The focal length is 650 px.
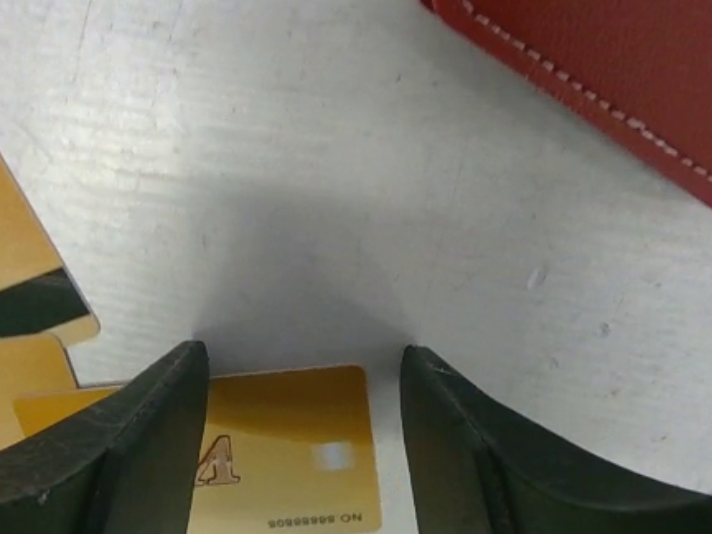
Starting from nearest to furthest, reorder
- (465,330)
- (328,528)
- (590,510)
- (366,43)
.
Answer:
(590,510)
(366,43)
(465,330)
(328,528)

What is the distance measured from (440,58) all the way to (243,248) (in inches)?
2.17

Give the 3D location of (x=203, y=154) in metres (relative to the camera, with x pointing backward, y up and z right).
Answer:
(-0.129, 0.023, -0.031)

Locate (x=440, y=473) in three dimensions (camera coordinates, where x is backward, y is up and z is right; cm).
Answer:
(-10.3, -3.3, 1.3)

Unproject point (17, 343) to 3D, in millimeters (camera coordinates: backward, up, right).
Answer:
(-144, -18, -78)

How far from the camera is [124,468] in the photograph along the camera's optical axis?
0.081 m

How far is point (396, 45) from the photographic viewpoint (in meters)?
0.123

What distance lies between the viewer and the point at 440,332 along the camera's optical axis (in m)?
0.148

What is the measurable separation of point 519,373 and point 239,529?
0.277ft

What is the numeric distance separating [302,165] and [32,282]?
0.066 metres

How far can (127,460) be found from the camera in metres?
0.083

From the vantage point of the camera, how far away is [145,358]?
0.485 ft

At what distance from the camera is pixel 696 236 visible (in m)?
0.141

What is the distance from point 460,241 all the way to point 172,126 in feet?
0.209

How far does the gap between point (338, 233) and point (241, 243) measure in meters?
0.021

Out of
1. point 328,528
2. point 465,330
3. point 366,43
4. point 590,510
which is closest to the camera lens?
point 590,510

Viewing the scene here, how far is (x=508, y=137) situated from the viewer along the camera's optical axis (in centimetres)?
13.1

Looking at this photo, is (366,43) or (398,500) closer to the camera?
(366,43)

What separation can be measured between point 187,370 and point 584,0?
9.4 centimetres

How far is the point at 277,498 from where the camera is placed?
166 millimetres

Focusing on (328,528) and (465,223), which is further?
(328,528)

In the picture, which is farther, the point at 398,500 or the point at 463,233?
the point at 398,500

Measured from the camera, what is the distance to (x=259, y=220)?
0.444 ft
